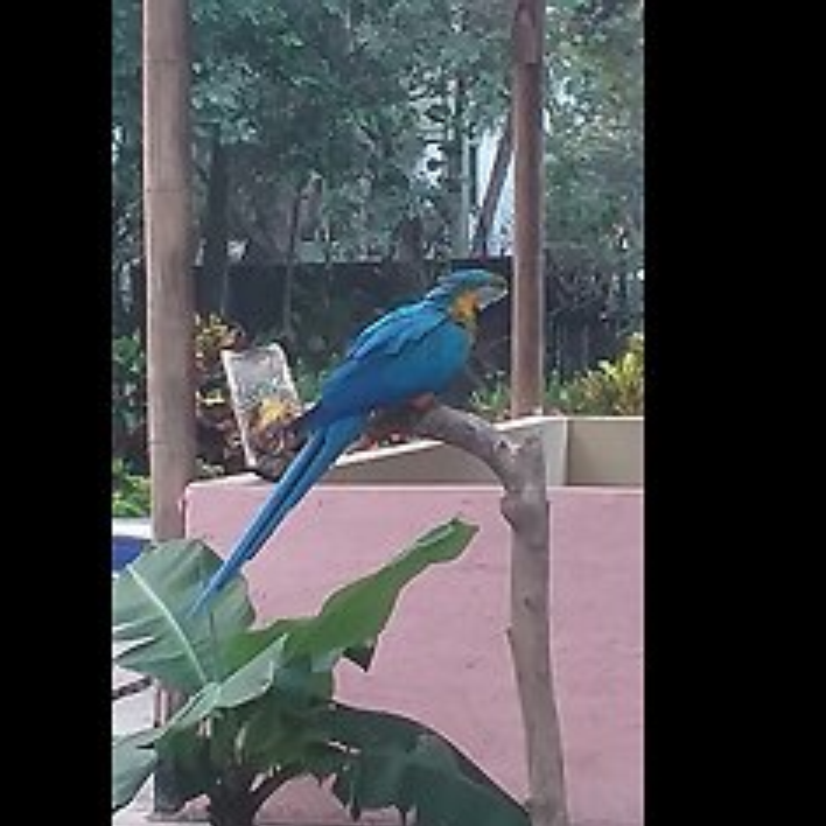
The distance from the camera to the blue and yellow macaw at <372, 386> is 4952 millimetres.
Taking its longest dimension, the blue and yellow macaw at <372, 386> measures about 788 millimetres.
